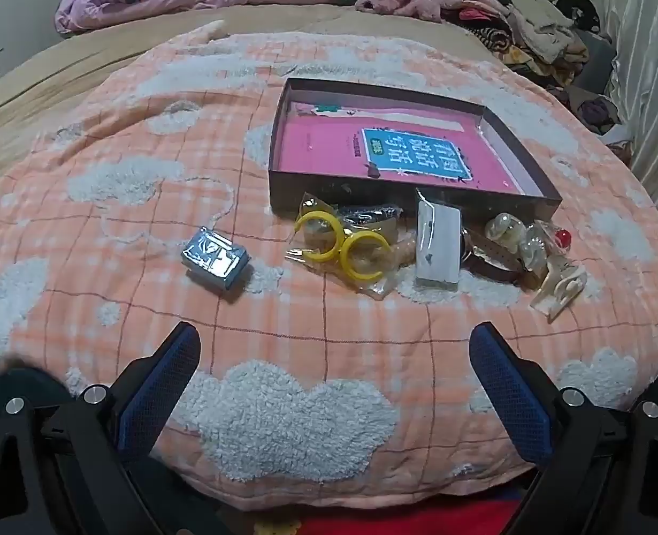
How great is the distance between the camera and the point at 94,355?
0.622 feet

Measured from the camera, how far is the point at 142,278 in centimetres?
22.9

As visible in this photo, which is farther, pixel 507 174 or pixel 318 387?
pixel 507 174

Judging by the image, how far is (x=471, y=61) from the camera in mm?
756

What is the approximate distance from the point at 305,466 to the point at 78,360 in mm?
180

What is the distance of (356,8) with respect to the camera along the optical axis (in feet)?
3.759

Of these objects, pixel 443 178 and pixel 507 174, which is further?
pixel 507 174

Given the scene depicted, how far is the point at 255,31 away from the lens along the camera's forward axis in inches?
28.42

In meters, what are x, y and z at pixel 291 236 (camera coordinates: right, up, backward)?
(-0.031, 0.025, -0.266)

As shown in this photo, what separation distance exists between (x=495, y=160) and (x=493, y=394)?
38.5 cm

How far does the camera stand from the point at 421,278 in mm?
247

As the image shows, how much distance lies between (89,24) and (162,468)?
1695 millimetres

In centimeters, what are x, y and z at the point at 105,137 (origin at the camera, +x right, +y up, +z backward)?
(-29.5, 16.1, -33.3)

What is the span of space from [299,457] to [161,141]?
0.357 metres

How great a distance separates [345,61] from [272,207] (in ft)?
1.570

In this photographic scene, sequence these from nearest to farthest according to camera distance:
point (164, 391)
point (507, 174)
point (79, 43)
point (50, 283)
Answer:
point (164, 391) < point (50, 283) < point (507, 174) < point (79, 43)

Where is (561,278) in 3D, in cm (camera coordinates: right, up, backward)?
(20.6, -1.5, -24.0)

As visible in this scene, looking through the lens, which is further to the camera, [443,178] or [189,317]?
[443,178]

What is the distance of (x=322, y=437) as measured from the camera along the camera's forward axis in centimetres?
19.7

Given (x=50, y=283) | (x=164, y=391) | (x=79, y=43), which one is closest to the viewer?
(x=164, y=391)

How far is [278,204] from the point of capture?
0.275 meters

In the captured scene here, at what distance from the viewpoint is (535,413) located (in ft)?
0.214

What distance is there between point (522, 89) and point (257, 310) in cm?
84.7
